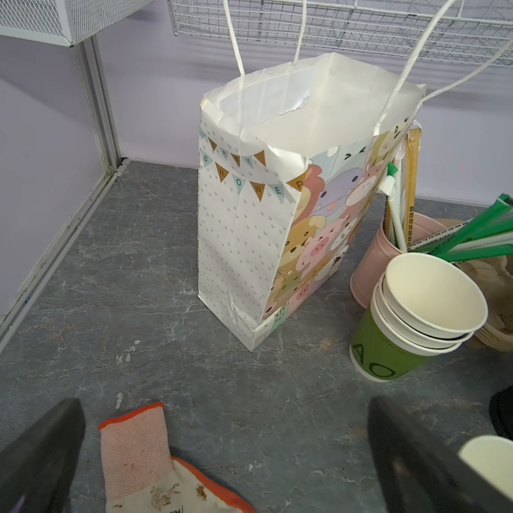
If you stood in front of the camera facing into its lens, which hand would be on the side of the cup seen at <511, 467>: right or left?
left
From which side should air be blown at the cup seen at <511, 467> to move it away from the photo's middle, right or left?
left
